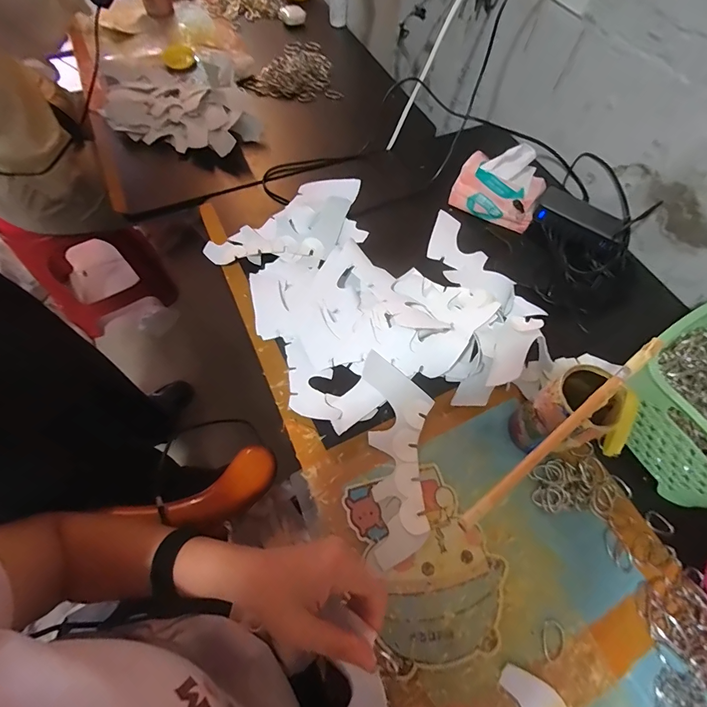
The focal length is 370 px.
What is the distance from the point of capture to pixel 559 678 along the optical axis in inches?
13.56

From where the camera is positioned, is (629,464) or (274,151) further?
(274,151)

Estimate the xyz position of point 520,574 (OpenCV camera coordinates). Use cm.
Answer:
(17.0, 22.6, 38.1)

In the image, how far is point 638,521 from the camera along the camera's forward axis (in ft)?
1.339

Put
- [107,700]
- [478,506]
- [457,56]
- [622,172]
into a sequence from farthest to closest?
1. [457,56]
2. [622,172]
3. [478,506]
4. [107,700]

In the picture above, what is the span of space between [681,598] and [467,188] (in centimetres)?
57.0

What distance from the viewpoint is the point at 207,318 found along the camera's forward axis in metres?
1.274

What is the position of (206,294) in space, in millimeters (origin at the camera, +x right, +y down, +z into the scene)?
(-508, -202, 1287)

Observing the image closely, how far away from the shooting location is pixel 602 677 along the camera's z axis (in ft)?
1.129

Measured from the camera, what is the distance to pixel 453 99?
0.829m

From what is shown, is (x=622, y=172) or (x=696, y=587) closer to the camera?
(x=696, y=587)

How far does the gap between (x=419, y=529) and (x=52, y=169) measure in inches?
39.15

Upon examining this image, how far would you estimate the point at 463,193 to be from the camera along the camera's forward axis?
59.5cm

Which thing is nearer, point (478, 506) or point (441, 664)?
point (478, 506)

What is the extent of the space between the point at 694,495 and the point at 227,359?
1.163 meters

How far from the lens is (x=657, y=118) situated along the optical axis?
506 millimetres

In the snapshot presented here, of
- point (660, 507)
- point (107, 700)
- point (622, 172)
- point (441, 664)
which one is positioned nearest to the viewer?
point (107, 700)

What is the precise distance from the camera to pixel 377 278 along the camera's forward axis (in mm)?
520

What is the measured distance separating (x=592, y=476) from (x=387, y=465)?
0.754ft

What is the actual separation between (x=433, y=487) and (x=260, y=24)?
111.0 centimetres

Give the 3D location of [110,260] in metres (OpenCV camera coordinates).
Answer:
(-0.948, -0.363, 1.455)

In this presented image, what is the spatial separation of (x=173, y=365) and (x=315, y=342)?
951mm

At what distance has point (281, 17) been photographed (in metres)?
0.888
